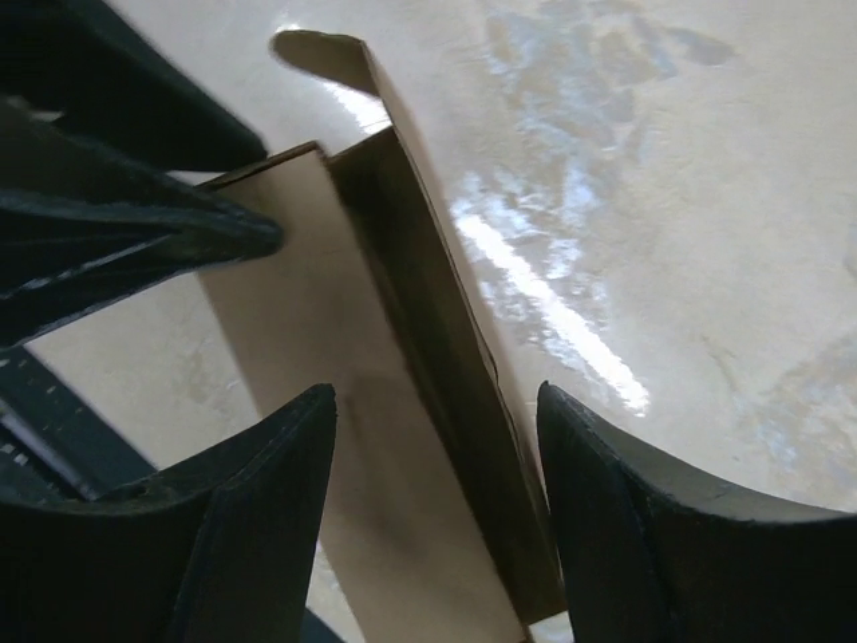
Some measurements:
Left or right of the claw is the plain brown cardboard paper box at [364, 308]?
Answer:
Left
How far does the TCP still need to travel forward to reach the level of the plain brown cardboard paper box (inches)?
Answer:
Around 1.1 inches
